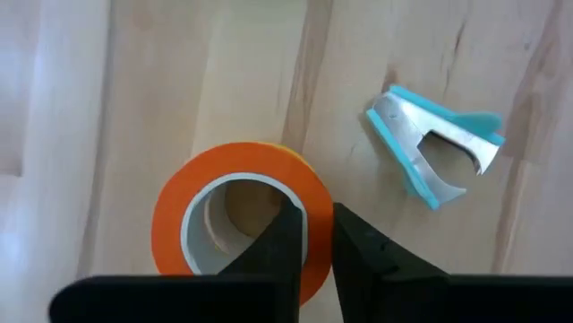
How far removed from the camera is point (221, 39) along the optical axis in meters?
0.14

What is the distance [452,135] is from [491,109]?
0.04m

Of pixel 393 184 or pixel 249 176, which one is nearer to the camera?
pixel 249 176

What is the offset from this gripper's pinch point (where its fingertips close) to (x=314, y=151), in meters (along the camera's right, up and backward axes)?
(0.003, 0.026, -0.035)

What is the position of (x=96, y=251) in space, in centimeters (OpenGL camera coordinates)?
(-10.2, -4.6, -15.2)

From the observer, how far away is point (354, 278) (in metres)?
0.07

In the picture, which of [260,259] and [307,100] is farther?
[307,100]

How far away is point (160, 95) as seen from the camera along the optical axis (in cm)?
14.5

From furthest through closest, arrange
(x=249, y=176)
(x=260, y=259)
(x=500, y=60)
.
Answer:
(x=500, y=60)
(x=249, y=176)
(x=260, y=259)

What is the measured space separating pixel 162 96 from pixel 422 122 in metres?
0.12

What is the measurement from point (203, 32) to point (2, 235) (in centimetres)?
15.1

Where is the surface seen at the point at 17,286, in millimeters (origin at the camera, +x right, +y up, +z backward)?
(-146, -65, -154)

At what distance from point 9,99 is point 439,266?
236 millimetres

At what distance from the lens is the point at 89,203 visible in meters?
0.15

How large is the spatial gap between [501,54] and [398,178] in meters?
0.08

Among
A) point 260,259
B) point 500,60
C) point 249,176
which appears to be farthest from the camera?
point 500,60

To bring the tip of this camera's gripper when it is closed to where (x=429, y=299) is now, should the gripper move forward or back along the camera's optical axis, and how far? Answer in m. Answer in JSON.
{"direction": "back", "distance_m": 0.068}

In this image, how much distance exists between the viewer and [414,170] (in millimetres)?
123

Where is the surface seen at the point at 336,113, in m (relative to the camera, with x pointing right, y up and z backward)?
(0.023, 0.025, -0.143)

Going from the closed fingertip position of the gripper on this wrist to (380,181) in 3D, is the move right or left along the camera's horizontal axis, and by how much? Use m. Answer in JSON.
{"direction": "right", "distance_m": 0.036}

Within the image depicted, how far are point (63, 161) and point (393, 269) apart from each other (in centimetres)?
16.6

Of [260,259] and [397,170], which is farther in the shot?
[397,170]

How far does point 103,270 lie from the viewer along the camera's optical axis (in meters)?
0.15

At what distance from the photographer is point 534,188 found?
143 millimetres

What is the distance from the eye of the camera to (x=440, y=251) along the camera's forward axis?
147mm

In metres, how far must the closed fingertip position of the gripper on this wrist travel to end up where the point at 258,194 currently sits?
0.04

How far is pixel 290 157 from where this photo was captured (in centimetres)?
10.1
